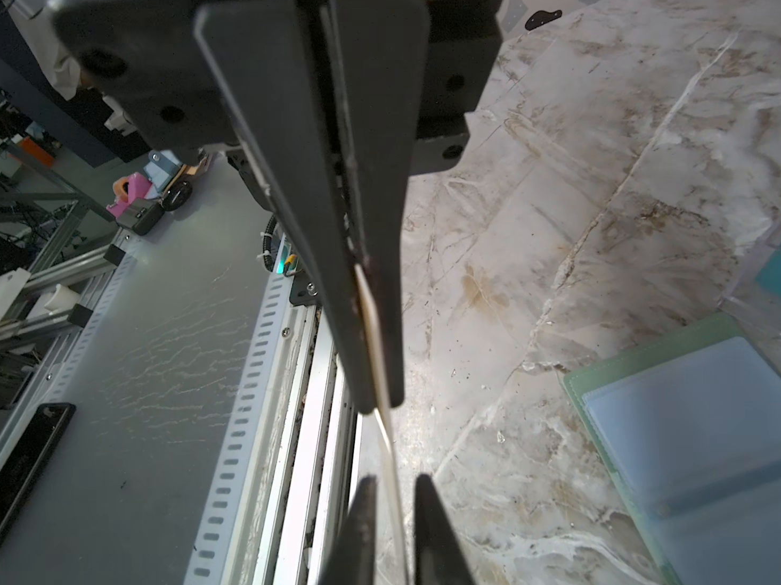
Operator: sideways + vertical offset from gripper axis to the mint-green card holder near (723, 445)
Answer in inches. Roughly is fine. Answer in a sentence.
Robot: Aligning the claw with the mint-green card holder near (723, 445) in the gripper's own frame takes 7 inches right and 3 inches down.
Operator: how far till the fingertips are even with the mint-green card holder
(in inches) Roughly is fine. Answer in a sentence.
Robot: Only counting the approach direction, the mint-green card holder is forward of the fingertip plane by 3 inches.
